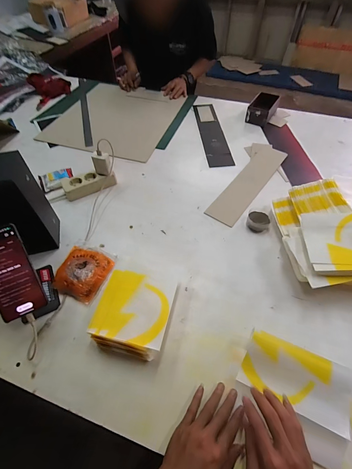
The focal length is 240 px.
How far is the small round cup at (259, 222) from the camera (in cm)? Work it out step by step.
Edges: (246, 222), (270, 222)
Actual size ≈ 6.4 cm
Apparent size = 270 − 246 = 24 px
Distance from the camera = focal length × actual size / apparent size = 240 × 6.4 / 24 = 64.0 cm
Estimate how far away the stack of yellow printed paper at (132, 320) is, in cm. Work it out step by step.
Edges: (145, 273), (120, 352)
Actual size ≈ 16.6 cm
Apparent size = √((145 − 120)² + (352 − 273)²) = 83 px
Distance from the camera = focal length × actual size / apparent size = 240 × 16.6 / 83 = 48.0 cm
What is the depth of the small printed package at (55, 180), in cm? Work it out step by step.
Edges: (40, 185), (73, 175)
Actual size ≈ 10.9 cm
Apparent size = √((73 − 40)² + (185 − 175)²) = 34 px
Distance from the camera = focal length × actual size / apparent size = 240 × 10.9 / 34 = 76.9 cm
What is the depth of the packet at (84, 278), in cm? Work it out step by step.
Edges: (97, 250), (67, 296)
Actual size ≈ 12.7 cm
Apparent size = √((97 − 67)² + (296 − 250)²) = 55 px
Distance from the camera = focal length × actual size / apparent size = 240 × 12.7 / 55 = 55.4 cm
